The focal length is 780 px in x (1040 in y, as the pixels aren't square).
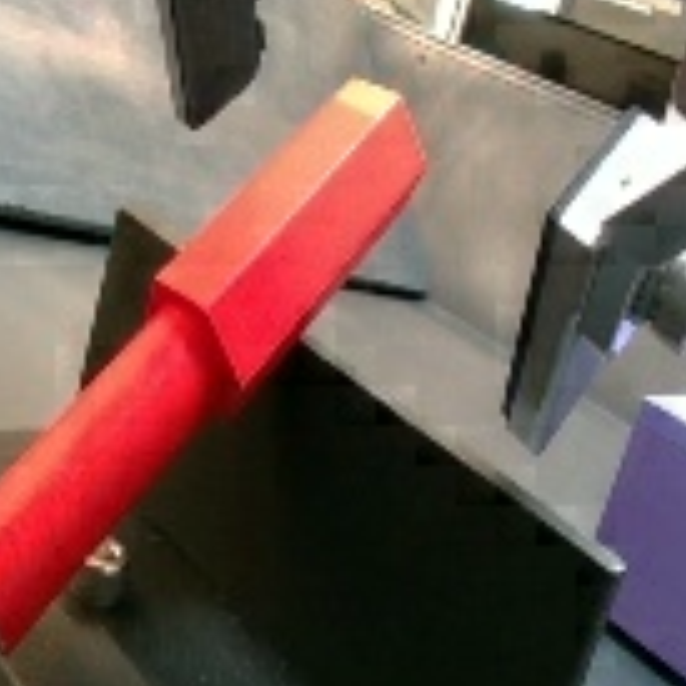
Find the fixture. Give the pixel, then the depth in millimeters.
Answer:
(297,623), 140 millimeters

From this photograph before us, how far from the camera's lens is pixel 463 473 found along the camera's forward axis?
124mm

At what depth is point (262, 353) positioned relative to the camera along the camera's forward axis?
12.7 cm

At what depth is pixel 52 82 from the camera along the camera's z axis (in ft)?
1.160

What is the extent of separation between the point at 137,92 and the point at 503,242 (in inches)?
11.34

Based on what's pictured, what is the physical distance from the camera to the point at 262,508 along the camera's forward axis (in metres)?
0.146

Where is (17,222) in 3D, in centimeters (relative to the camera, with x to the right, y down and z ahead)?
(-13.8, -3.8, 33.0)

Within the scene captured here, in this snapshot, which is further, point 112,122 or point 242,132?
point 242,132

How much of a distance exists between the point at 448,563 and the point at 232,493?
0.152 feet

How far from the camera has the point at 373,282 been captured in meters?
0.539

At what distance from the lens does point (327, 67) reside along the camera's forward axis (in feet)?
1.897

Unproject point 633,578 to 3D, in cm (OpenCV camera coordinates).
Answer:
(8.5, 5.2, 22.8)

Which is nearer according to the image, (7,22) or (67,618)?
(67,618)

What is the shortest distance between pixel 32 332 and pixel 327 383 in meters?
0.139

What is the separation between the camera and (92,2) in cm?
39.2

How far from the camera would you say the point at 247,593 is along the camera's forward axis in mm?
147

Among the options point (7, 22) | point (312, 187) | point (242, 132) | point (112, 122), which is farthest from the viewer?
point (242, 132)

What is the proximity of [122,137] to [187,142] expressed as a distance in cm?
4.7
